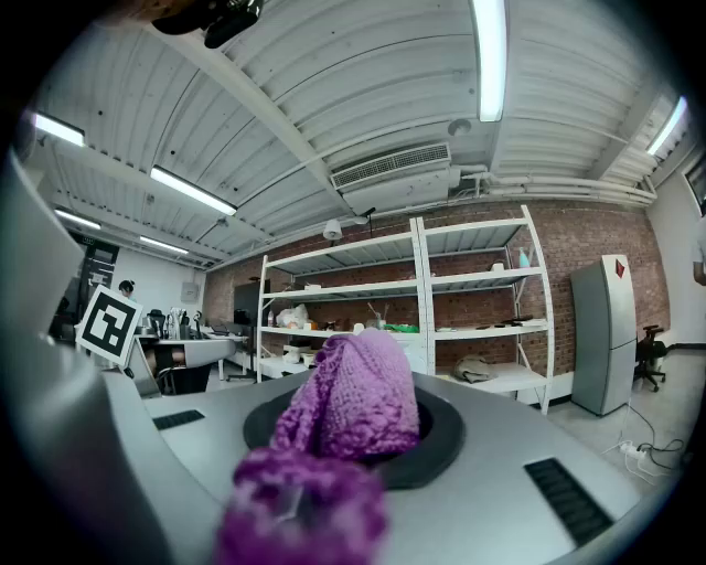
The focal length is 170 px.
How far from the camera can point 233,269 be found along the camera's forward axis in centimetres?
368.9

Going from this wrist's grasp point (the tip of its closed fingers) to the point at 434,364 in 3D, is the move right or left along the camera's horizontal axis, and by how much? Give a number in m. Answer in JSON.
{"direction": "right", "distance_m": 0.586}

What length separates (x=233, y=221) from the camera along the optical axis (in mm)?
2521

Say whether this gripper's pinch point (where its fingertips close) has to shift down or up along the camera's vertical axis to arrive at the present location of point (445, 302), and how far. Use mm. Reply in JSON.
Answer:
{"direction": "down", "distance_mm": 163}

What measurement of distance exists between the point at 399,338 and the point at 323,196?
7.131 ft

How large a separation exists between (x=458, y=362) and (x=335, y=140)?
2.475 m

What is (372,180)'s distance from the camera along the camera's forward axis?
1.720m

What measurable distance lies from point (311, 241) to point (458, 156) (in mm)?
2451

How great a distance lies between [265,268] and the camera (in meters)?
2.106

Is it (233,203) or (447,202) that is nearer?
(447,202)

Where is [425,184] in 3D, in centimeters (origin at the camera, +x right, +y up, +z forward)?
(77.2, 111.4, 163.3)

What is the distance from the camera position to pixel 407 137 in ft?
4.457

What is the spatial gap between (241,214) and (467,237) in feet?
11.236

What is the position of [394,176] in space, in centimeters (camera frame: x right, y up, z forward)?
(42.0, 120.0, 163.8)

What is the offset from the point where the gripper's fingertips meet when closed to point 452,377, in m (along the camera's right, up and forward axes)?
(0.848, -0.771, 1.115)

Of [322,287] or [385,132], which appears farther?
[322,287]

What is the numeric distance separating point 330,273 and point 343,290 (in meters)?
0.979

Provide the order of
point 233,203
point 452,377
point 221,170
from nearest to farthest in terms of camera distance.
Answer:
1. point 452,377
2. point 221,170
3. point 233,203

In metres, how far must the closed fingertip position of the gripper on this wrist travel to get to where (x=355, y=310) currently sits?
2.078

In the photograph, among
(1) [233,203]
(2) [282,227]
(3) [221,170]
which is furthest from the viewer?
(2) [282,227]

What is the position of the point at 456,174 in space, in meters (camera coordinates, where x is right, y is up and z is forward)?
(1.073, 1.175, 1.447)

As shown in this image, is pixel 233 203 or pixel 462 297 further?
pixel 233 203

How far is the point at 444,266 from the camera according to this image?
1.823 meters

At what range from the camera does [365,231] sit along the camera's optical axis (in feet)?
7.743

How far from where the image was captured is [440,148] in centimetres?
124.5

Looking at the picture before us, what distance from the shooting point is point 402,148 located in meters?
1.497

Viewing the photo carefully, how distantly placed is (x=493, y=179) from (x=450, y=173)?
1.677ft
